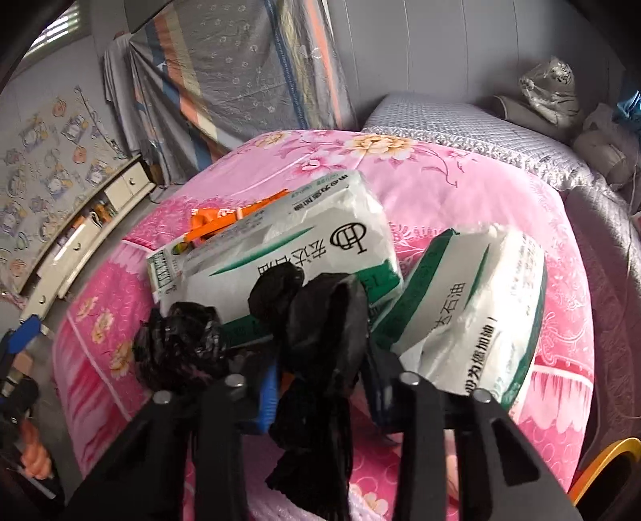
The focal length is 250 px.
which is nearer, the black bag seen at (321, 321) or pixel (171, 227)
the black bag seen at (321, 321)
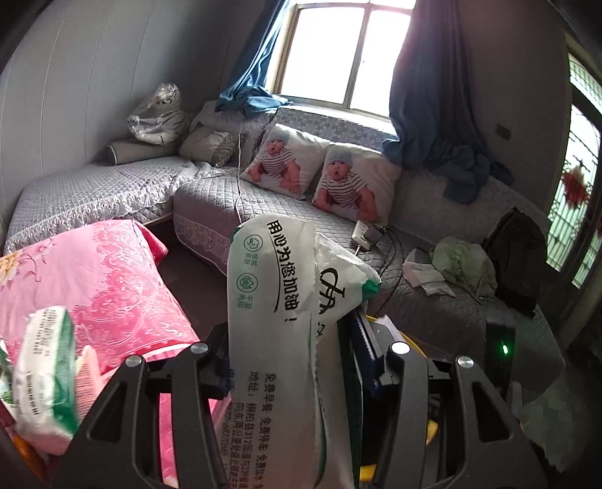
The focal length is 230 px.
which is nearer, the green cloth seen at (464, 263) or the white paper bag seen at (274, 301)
the white paper bag
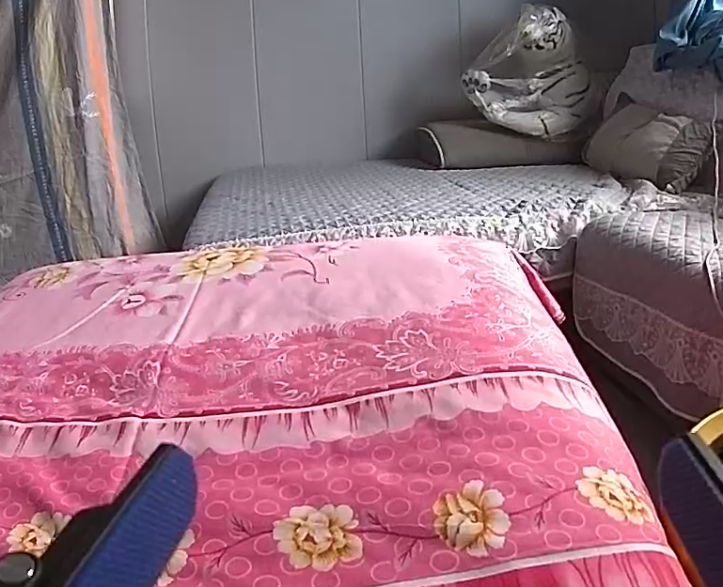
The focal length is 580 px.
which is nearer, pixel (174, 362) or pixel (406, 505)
pixel (406, 505)
